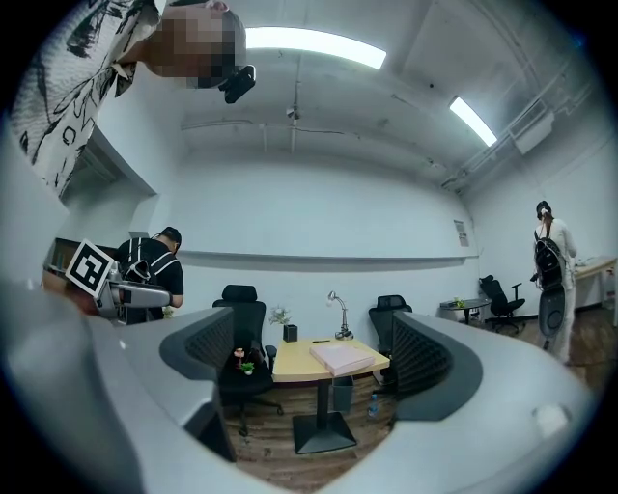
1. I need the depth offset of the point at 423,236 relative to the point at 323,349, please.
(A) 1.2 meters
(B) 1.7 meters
(A)
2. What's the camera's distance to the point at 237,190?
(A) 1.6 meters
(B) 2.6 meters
(A)
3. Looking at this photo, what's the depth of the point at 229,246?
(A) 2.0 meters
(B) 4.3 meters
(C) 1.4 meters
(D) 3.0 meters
(C)
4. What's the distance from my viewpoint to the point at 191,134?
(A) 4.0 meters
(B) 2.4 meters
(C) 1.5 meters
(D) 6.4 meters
(C)
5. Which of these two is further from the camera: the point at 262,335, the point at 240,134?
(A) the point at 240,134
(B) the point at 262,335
(A)
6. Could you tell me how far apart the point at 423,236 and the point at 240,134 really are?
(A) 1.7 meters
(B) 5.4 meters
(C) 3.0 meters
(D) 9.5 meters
(C)
